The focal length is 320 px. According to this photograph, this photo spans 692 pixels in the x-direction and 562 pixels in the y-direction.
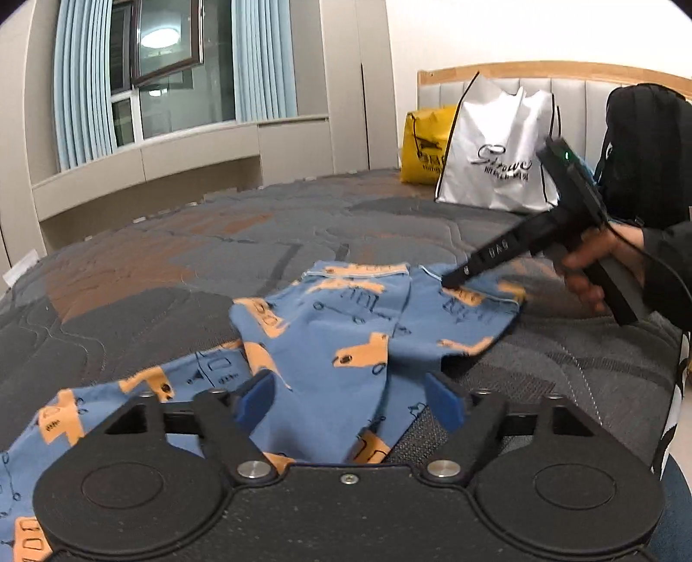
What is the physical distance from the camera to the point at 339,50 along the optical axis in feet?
5.26

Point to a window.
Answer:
(164,65)

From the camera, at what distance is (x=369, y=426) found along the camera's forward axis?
176 millimetres

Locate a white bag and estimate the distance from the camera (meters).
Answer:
[498,151], 0.609 meters

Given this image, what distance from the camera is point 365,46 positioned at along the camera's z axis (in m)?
1.67

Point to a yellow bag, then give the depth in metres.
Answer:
(424, 146), 0.853 metres

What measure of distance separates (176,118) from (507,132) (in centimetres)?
231.8

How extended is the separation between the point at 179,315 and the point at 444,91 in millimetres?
1621

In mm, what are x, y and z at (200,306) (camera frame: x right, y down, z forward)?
(-177, 11, 351)

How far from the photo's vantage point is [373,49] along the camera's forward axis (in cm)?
170.2

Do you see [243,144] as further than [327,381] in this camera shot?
Yes

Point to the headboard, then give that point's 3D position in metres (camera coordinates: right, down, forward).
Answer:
[562,86], at (0.826, -0.833, 0.863)

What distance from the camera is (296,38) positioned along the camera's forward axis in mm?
1723

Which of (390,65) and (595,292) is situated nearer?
(595,292)

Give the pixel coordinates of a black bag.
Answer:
(644, 151)

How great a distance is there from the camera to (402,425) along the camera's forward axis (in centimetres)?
17.9

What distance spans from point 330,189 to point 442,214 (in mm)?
503

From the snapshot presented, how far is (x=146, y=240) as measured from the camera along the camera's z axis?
710 millimetres

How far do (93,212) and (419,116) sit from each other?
1920 mm

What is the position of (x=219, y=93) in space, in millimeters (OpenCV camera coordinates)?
(-1059, -1635, 2048)

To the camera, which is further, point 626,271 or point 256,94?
point 256,94

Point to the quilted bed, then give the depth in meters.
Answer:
(182,259), 0.533 meters

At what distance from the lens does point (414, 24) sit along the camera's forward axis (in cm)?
151.1
